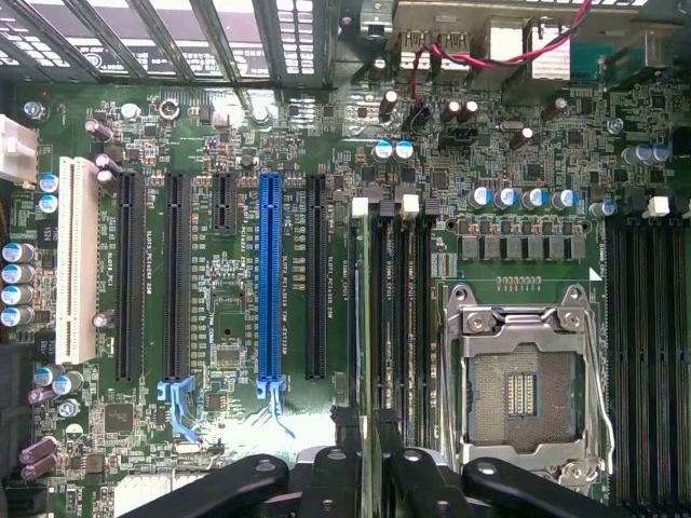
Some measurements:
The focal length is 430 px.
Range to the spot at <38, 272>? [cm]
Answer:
The spot at <38, 272> sits about 18.6 cm away.
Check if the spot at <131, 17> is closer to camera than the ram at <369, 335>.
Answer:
yep
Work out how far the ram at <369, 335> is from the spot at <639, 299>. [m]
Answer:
Estimated: 0.132 m.
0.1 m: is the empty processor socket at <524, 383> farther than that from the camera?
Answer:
yep
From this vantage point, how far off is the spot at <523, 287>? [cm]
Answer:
20.1 cm, roughly.
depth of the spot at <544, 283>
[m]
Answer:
0.202 m or so.
